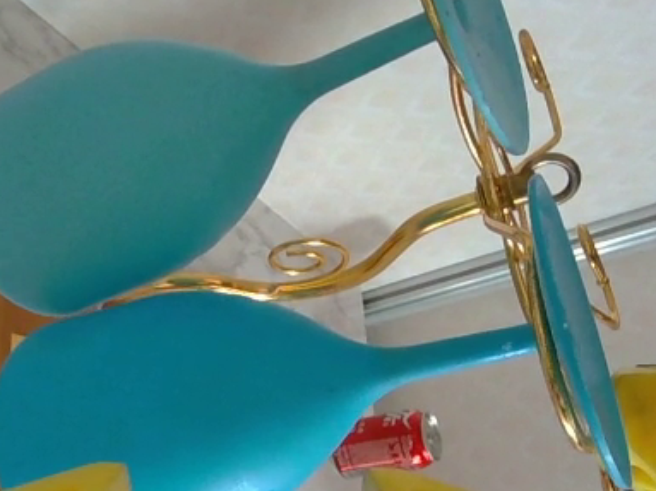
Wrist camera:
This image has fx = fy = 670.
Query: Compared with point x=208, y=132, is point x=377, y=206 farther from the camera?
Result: Yes
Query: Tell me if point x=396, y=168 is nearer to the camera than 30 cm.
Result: No
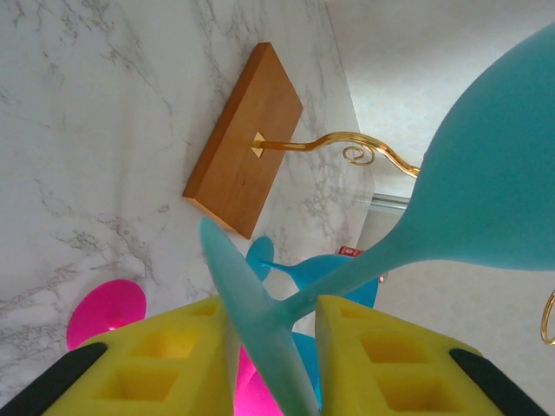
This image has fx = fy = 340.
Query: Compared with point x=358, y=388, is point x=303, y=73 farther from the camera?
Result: Yes
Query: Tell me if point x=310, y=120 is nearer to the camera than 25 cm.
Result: No
